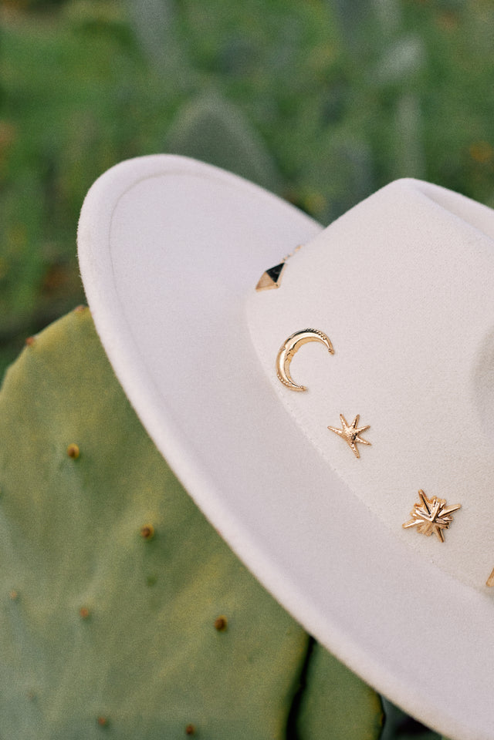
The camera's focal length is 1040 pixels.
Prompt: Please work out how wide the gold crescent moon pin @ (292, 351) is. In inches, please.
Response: 0.8

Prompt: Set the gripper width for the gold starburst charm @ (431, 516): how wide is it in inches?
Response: 0.8

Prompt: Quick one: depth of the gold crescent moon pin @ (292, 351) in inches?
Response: 16.3

